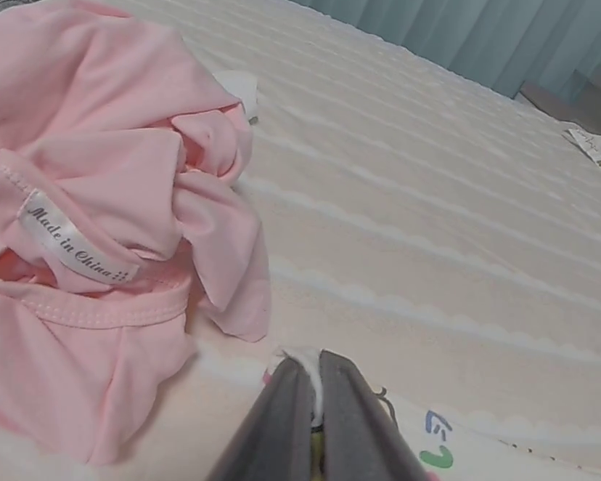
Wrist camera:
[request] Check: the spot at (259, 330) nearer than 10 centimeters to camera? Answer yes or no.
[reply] no
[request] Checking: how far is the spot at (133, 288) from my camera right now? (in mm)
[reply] 155 millimeters
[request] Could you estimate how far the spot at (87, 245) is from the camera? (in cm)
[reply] 13.1 centimeters
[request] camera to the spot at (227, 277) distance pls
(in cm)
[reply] 16.0 centimeters
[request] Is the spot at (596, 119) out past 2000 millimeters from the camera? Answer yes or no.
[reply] no
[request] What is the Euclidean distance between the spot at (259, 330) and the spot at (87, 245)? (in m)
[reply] 0.105 meters
